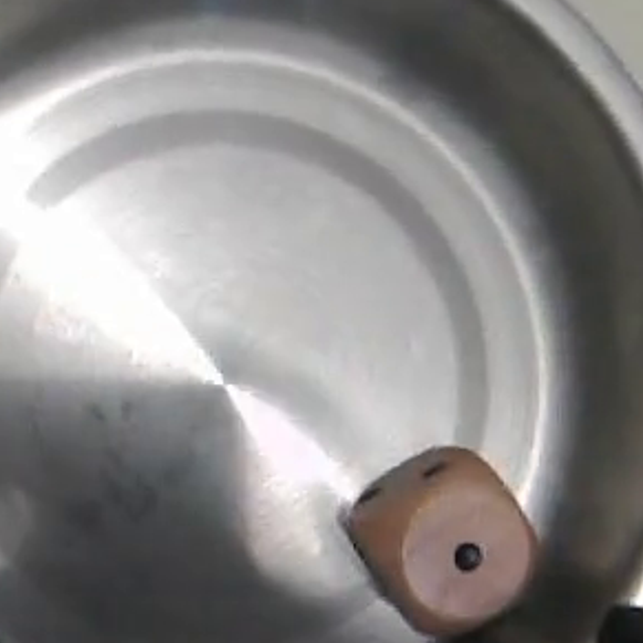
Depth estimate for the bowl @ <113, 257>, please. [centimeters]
About 23.4 cm
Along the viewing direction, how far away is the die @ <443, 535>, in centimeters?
About 21.0 cm
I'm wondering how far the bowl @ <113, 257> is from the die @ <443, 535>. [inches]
About 3.6 in
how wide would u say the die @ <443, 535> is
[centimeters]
About 3.2 cm
